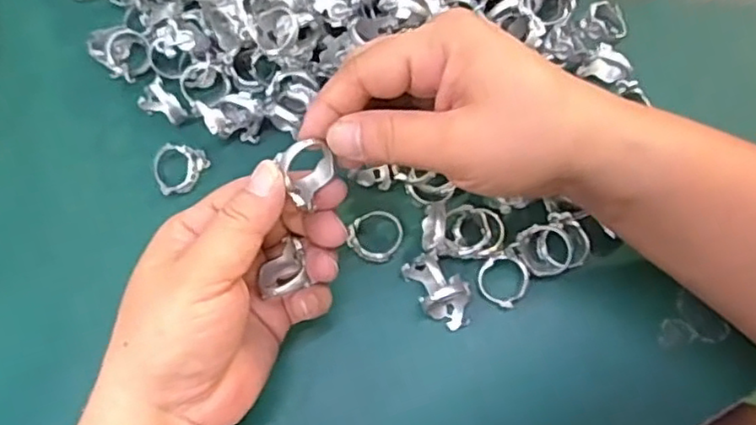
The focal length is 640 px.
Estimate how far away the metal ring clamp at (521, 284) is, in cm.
31.6
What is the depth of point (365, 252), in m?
0.321
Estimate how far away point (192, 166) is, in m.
0.331
